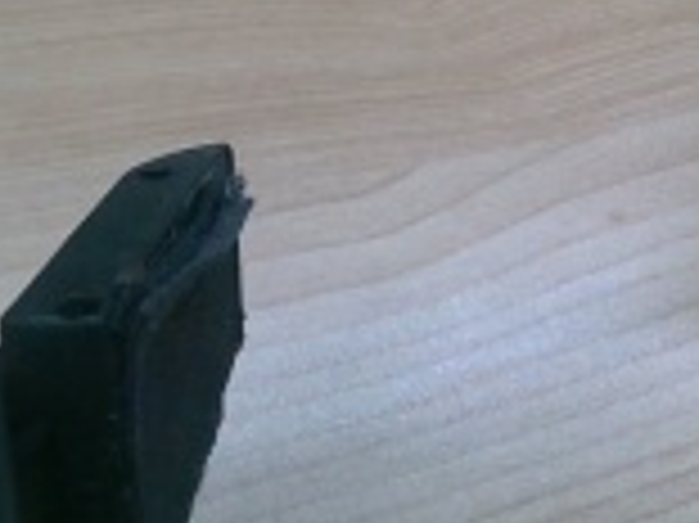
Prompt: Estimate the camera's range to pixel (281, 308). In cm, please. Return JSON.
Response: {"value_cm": 17.6}

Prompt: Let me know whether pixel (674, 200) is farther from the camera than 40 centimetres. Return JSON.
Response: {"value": false}

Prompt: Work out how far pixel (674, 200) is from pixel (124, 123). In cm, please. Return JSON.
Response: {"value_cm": 11.1}

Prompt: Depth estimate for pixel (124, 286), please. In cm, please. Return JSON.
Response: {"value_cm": 7.5}

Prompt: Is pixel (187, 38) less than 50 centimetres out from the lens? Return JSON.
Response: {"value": true}

